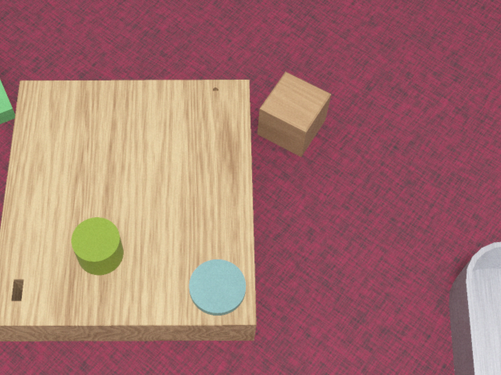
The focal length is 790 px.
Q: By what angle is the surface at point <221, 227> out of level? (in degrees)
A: 0
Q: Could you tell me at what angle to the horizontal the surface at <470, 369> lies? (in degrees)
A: 89
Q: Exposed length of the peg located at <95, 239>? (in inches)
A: 1
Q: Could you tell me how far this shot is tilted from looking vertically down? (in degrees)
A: 27
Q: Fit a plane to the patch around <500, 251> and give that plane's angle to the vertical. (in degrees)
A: 0
